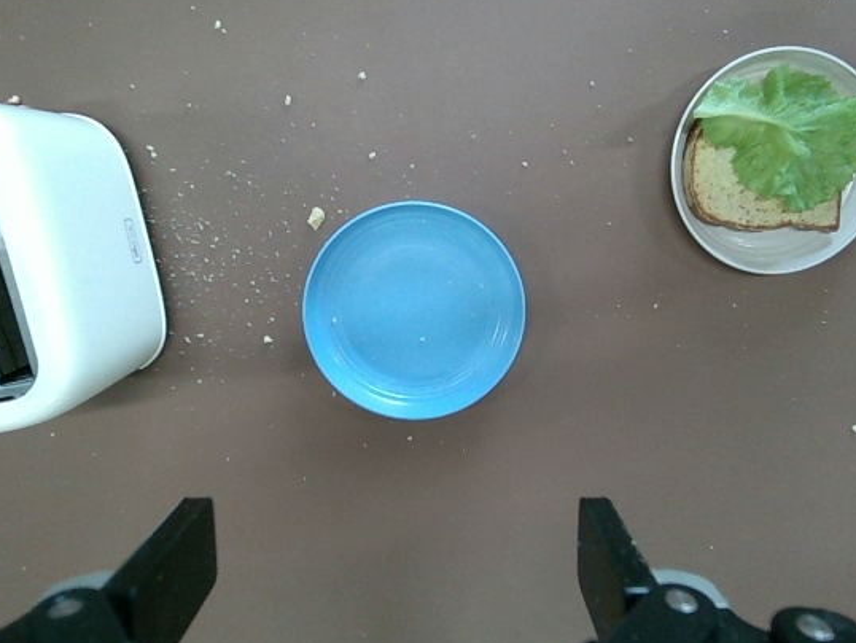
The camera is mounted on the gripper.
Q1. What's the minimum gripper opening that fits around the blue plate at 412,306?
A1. 7.7 in.

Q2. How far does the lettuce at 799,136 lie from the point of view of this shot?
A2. 20.5 in.

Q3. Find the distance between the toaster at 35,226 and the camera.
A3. 15.6 in.

